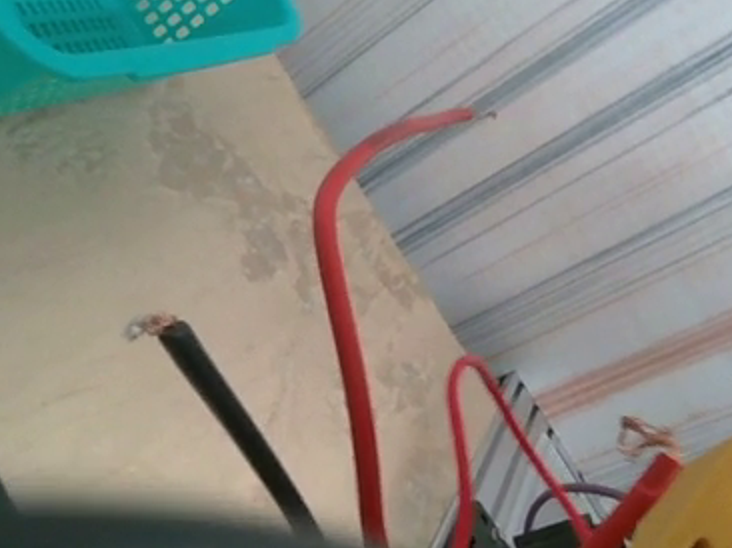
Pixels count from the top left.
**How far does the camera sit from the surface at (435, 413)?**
Roughly 65.4 cm

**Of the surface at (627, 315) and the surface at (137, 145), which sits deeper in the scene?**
The surface at (627, 315)

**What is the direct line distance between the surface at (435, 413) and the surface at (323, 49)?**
Roughly 37.4 cm

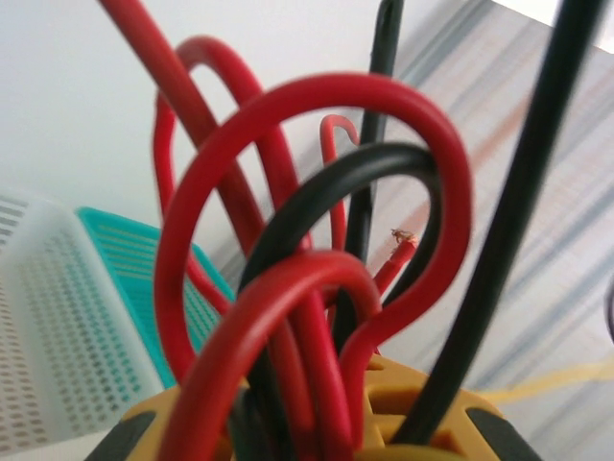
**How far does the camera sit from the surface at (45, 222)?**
Roughly 48.3 cm

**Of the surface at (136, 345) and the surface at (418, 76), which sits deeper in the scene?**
The surface at (418, 76)

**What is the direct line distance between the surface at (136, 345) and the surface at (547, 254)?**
Roughly 69.6 cm

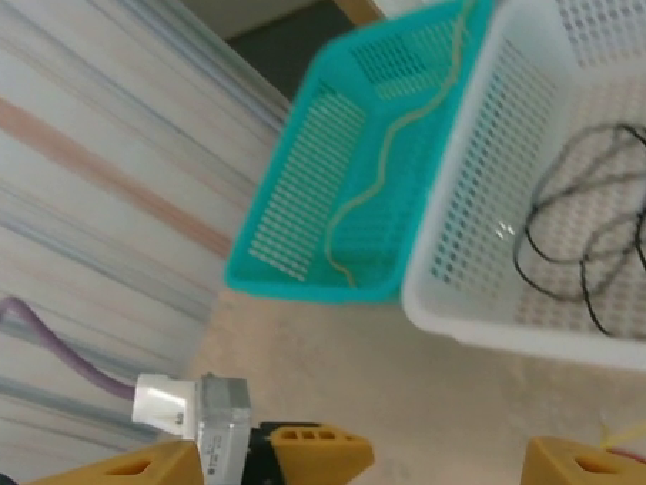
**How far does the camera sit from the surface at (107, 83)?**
Roughly 79.0 cm

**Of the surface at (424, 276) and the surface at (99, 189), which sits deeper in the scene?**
The surface at (99, 189)

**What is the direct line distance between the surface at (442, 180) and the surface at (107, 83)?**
Roughly 53.1 cm

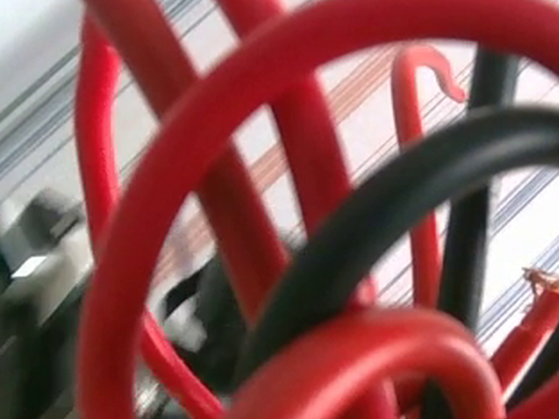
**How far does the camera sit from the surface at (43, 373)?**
Roughly 28.3 cm

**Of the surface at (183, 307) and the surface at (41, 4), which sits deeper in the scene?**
The surface at (41, 4)

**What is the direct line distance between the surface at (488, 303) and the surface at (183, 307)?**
Roughly 47.7 cm

